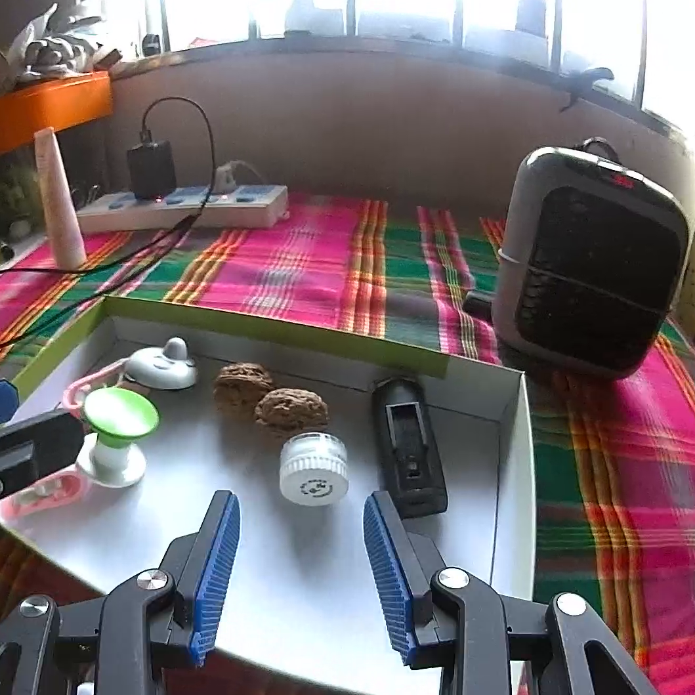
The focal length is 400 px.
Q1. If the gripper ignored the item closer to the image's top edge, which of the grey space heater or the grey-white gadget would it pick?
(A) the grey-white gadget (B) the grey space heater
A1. A

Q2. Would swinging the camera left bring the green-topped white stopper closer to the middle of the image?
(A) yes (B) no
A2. A

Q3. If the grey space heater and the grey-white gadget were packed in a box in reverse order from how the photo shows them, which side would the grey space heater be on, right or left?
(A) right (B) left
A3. B

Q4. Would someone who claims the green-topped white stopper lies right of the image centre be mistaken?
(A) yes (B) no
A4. A

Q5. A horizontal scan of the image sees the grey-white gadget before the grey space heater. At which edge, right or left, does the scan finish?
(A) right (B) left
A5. A

